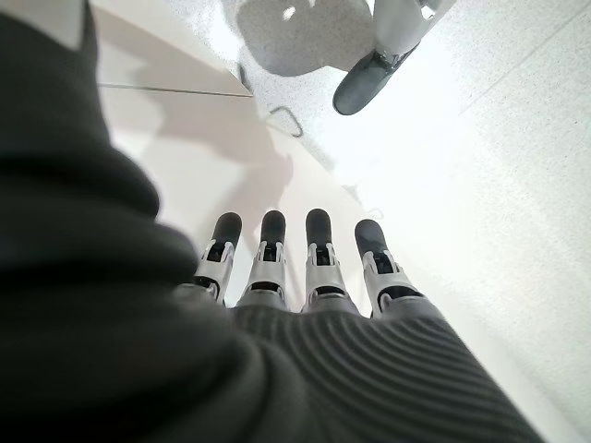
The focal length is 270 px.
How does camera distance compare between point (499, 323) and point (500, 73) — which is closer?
point (500, 73)

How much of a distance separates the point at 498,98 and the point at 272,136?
0.42 metres

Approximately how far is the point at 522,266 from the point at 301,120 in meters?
0.59

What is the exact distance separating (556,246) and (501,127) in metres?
0.30

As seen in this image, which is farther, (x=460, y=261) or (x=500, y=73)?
(x=460, y=261)

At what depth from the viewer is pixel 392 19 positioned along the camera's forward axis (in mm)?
313

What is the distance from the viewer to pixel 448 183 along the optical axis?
560 millimetres

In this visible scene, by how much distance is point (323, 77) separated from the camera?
0.52 metres

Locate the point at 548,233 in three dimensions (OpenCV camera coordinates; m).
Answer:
(0.583, 0.020, 0.569)

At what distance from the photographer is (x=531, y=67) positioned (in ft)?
1.52

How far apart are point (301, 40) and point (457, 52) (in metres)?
0.27

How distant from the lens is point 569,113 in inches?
18.85

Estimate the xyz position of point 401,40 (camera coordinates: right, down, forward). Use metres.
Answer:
(0.161, -0.227, 0.339)

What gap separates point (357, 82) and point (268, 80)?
0.17m

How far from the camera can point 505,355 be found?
0.69 m

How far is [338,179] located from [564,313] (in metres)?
0.63

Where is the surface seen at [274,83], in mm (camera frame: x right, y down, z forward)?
(6, -272, 532)

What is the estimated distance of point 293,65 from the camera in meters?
0.52

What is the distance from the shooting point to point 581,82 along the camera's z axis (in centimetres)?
45.5

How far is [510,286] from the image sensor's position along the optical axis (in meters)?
0.63
